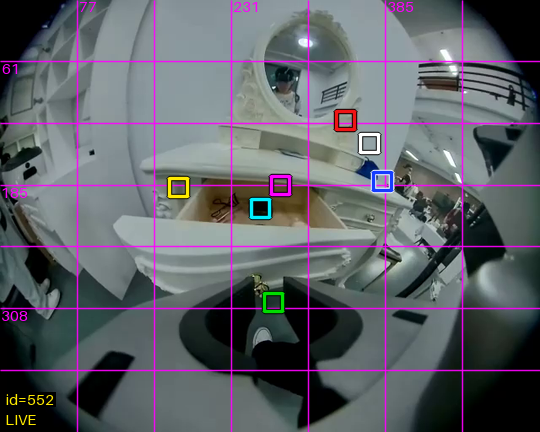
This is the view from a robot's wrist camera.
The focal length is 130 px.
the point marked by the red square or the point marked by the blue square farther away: The point marked by the blue square.
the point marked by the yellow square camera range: 0.289 metres.
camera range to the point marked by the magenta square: 0.380 metres.
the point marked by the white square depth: 0.612 metres.
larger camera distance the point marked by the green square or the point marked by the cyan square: The point marked by the green square.
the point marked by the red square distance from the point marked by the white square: 0.246 metres.
